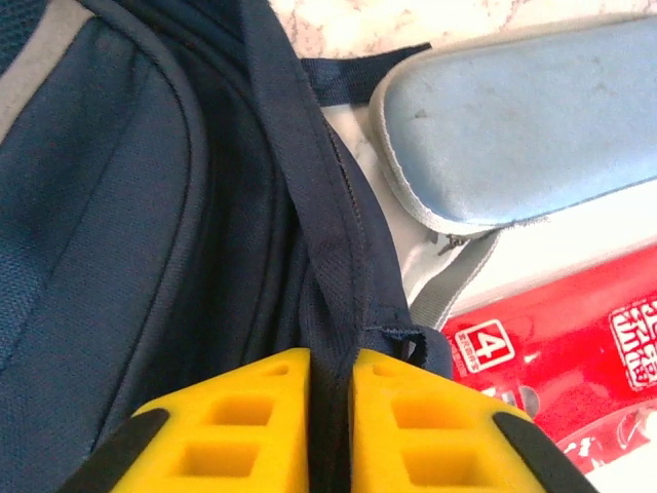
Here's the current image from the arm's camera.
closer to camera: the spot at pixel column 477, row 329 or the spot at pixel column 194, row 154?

the spot at pixel column 194, row 154

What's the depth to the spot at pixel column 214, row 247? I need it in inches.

around 4.4 inches

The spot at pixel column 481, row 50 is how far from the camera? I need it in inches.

around 6.6 inches

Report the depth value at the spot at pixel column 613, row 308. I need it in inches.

around 7.2 inches

